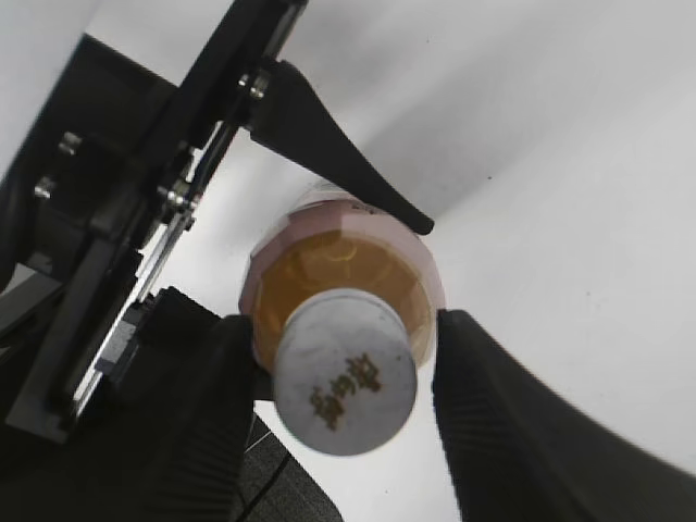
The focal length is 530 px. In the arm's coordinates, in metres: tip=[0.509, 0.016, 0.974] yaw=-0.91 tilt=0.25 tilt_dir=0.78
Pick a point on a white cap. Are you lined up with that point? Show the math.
White cap: at (345, 375)
Where the gripper would land: (345, 353)
Offset right in the image ~ 0.001 m
Offset up in the image ~ 0.006 m (measured in the arm's xy plane; from this camera angle, the point appears below the landing spot)
Image right, in the arm's axes = (cos(yaw), sin(yaw)) = (cos(-0.91), sin(-0.91)) = (0.614, -0.790)
Image up, in the arm's axes = (-sin(yaw), cos(yaw)) = (0.790, 0.614)
Move = offset right * image right + offset up * image up = 0.001 * (0.614, -0.790) + 0.006 * (0.790, 0.614) = (0.005, 0.003) m
Target = tip + move = (0.509, 0.016) + (0.005, 0.003) = (0.514, 0.019) m
Distance to move = sqrt(0.005**2 + 0.003**2) = 0.006 m
Lined up (within 0.02 m)? 0.006 < 0.02, so yes
